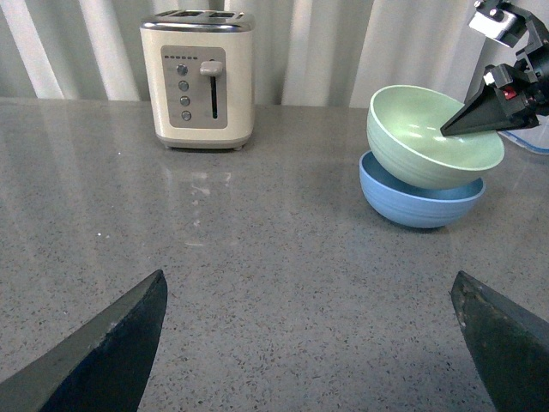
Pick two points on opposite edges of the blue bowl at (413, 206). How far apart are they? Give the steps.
Physical size: about 11.1 cm
Edges: (360, 181), (470, 209)
Size in the image = sqrt((470 - 360)^2 + (209 - 181)^2) = 114 px
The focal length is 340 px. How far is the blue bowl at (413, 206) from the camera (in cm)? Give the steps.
Distance from the camera = focal length * physical size / size in the image = 340 * 11.1 / 114 = 33.1 cm
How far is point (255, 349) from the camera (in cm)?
24.3
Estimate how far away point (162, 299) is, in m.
0.097
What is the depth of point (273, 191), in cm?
43.6
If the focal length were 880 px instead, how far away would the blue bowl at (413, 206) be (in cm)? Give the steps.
Distance from the camera = focal length * physical size / size in the image = 880 * 11.1 / 114 = 85.7 cm
